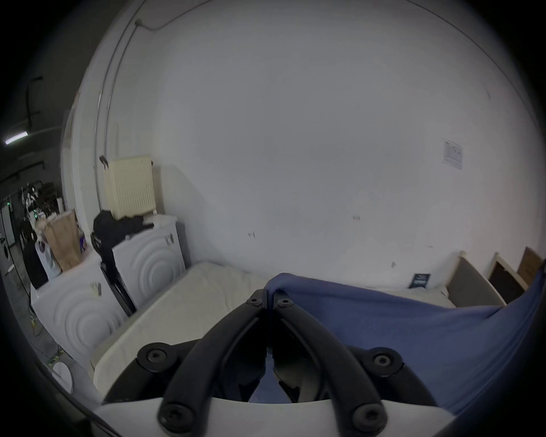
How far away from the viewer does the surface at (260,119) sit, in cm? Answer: The camera is 81.4 cm from the surface at (260,119).
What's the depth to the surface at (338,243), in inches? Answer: 36.0 in, roughly.
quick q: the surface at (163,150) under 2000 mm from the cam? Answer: yes
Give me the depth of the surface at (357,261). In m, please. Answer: The camera is 0.913 m from the surface at (357,261).
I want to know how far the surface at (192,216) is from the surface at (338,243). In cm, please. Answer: Just about 106.6 cm.
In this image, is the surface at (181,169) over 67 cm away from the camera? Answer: yes
